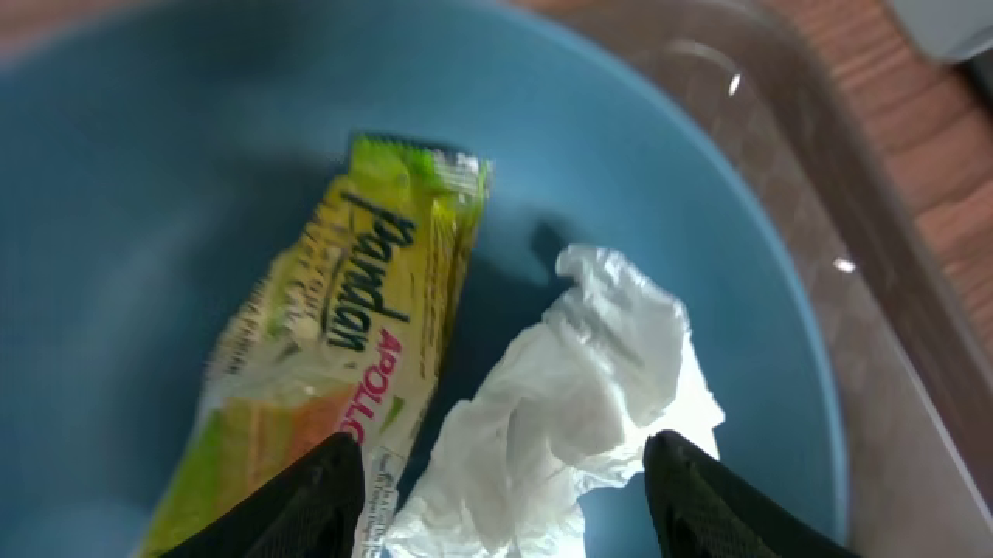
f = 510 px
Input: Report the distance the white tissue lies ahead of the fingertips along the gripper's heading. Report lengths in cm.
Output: 1.8 cm
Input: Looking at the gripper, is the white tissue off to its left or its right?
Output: right
